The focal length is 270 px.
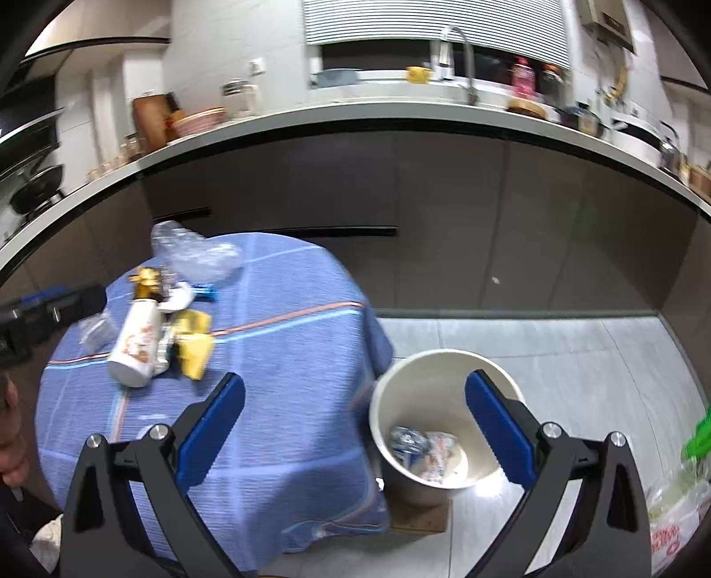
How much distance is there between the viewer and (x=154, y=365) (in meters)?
0.23

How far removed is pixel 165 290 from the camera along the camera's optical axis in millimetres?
294

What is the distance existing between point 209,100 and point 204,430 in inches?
64.80

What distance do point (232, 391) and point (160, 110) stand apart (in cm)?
171.0

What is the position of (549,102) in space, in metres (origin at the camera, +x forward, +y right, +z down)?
(0.900, 1.029, -1.033)

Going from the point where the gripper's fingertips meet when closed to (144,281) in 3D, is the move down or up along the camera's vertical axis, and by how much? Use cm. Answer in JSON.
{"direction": "up", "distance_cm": 5.6}

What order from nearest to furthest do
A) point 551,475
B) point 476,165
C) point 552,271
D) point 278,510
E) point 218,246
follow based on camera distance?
1. point 551,475
2. point 278,510
3. point 218,246
4. point 476,165
5. point 552,271

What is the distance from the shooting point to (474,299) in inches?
39.25

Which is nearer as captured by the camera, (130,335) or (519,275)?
(130,335)

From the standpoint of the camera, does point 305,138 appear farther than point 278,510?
Yes

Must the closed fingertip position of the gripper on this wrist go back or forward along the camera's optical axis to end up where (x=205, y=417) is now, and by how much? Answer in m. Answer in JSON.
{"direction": "back", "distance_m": 0.055}

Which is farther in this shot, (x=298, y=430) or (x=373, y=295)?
(x=373, y=295)

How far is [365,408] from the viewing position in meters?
0.29

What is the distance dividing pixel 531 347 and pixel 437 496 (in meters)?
0.85

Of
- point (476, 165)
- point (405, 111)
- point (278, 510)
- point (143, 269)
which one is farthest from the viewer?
point (476, 165)

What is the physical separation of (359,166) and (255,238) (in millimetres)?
432

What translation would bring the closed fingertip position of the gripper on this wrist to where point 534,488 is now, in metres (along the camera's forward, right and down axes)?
(-0.087, 0.041, 0.009)

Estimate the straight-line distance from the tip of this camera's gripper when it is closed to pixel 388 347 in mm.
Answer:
410

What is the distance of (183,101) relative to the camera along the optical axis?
1.00 metres

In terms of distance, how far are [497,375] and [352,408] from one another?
21.4 centimetres

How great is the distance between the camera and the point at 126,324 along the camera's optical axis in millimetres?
217

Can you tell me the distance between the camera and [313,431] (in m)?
0.19

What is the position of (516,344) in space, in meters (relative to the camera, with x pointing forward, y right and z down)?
(0.926, 0.623, 0.190)

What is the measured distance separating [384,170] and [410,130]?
148mm

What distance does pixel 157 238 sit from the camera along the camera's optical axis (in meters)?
0.31

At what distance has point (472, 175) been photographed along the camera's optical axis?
0.71 meters

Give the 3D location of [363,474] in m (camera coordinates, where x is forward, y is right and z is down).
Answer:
(0.232, 0.007, 0.178)
